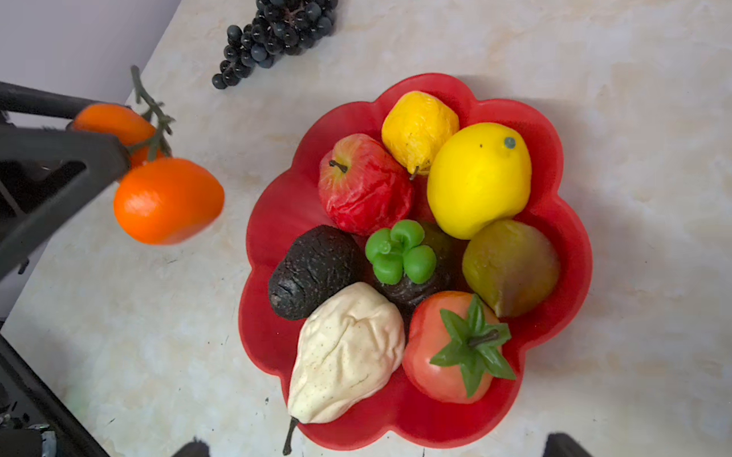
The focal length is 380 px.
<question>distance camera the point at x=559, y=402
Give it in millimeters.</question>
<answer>Around 229 mm.</answer>
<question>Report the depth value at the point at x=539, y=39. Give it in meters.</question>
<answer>Its depth is about 0.329 m.</answer>
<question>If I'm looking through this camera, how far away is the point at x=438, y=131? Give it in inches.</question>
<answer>The point at x=438, y=131 sits about 10.7 in away.</answer>
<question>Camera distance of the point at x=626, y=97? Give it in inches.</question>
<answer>10.9 in, roughly.</answer>
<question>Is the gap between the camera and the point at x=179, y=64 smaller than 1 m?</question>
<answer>yes</answer>
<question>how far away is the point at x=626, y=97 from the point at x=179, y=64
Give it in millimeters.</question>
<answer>They're about 593 mm apart.</answer>
